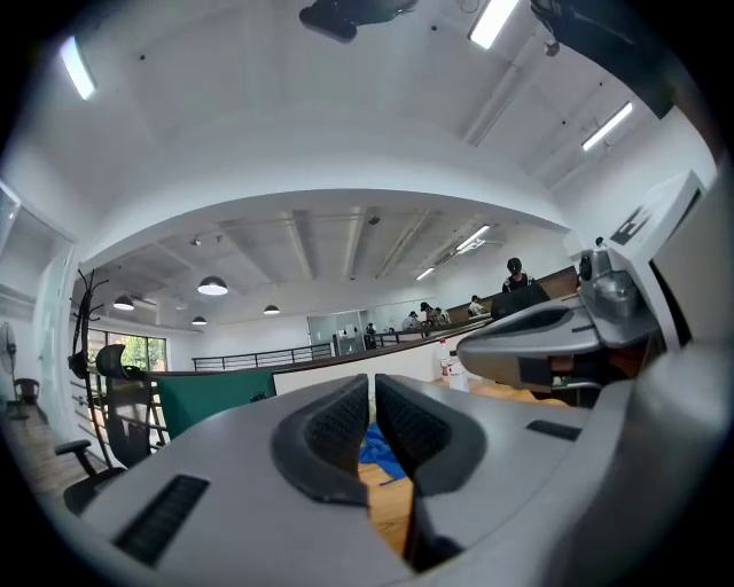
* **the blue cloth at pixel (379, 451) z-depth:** 343 mm
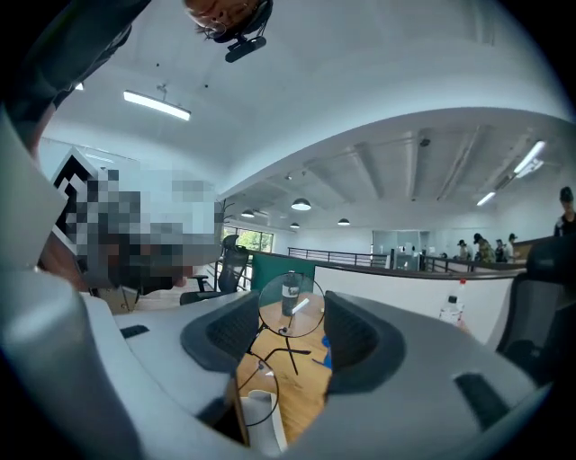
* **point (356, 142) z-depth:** 1089 mm
